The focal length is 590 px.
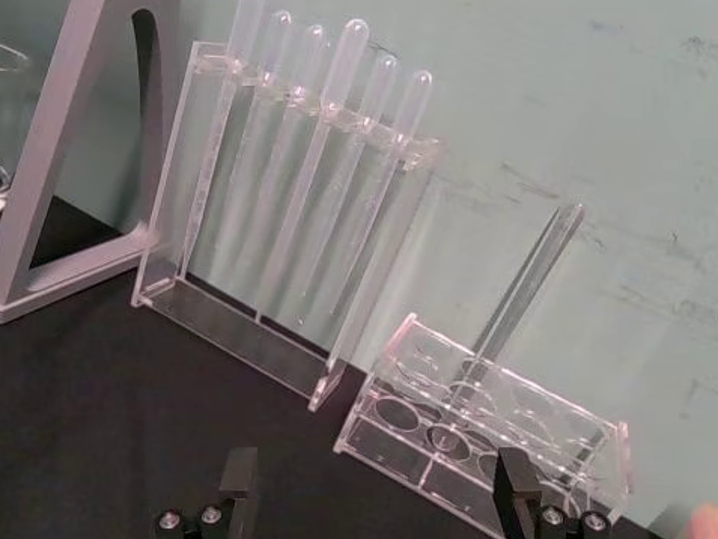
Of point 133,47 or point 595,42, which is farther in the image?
point 133,47

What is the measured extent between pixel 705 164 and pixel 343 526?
283mm

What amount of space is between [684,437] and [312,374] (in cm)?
24.8

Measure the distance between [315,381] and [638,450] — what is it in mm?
222

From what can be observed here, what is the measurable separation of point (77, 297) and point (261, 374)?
13.7 cm

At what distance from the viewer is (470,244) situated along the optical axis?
0.398m

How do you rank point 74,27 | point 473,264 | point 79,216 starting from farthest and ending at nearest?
1. point 79,216
2. point 473,264
3. point 74,27

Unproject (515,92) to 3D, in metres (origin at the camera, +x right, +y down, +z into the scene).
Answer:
(0.095, -0.107, 0.361)

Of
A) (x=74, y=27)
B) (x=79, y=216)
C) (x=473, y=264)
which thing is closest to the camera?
(x=74, y=27)

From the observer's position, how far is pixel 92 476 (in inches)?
11.32

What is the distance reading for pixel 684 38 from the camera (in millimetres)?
322

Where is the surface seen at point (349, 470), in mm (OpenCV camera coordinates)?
(-6, 121, 355)

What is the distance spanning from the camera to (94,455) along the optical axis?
0.298m

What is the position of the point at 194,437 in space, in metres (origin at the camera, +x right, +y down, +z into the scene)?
(-0.093, 0.096, 0.333)

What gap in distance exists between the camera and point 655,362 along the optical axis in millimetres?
374

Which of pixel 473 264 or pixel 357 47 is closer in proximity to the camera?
pixel 357 47

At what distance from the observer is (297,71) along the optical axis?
0.358 metres

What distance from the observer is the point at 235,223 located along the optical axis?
46.0 centimetres

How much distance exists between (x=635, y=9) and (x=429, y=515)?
308 millimetres

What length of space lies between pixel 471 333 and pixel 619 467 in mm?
123

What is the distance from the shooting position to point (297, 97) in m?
0.353

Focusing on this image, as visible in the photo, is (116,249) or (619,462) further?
(116,249)

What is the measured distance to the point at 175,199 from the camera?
0.403m
